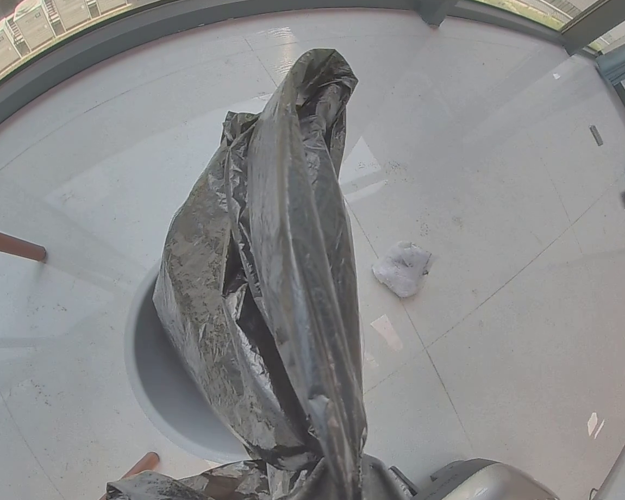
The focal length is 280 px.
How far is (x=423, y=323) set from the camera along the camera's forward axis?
0.553 m

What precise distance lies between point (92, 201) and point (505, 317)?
37.56 inches

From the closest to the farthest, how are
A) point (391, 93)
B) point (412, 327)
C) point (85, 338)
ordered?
point (85, 338)
point (412, 327)
point (391, 93)

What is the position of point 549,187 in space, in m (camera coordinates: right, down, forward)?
(0.802, -0.261, 0.792)

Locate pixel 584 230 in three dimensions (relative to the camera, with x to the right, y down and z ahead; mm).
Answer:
(1023, -135, 807)

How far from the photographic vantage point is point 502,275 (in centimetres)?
63.9

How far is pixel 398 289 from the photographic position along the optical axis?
527 millimetres

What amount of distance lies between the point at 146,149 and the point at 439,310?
27.10 inches

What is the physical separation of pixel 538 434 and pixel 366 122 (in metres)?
0.993

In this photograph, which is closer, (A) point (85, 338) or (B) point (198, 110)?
(A) point (85, 338)

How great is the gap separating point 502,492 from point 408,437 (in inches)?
9.19

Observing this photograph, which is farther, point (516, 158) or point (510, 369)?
point (516, 158)

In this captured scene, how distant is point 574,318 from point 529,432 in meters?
0.425

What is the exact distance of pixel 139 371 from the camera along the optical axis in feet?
0.720

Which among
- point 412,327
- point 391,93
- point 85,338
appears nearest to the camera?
point 85,338

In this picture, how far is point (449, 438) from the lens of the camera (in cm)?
49.8

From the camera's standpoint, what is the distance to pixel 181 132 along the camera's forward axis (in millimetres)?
543

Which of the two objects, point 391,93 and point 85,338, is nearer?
point 85,338

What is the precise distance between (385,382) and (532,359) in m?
0.482

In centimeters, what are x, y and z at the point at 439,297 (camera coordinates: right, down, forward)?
(27.9, 9.7, 57.8)

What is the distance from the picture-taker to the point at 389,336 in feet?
1.736

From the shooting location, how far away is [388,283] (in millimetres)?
531

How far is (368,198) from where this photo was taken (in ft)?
1.956
